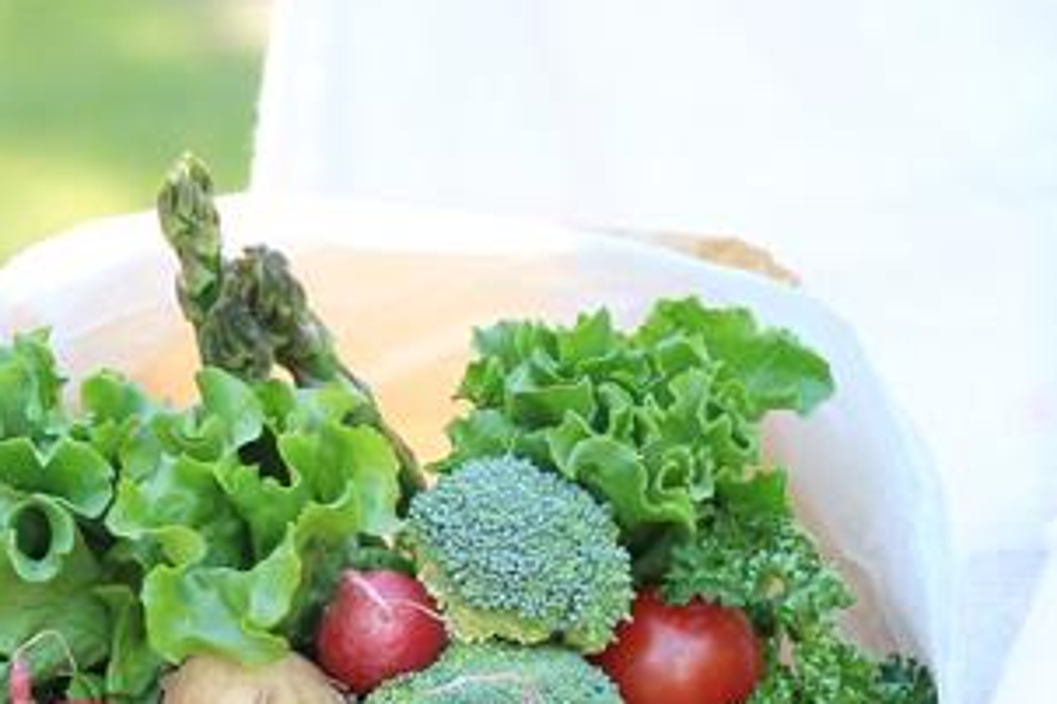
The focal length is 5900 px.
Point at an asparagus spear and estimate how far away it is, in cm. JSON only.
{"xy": [257, 306], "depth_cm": 127.4}
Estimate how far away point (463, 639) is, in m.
1.252
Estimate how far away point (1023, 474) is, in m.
1.355
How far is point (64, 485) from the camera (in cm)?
124.1
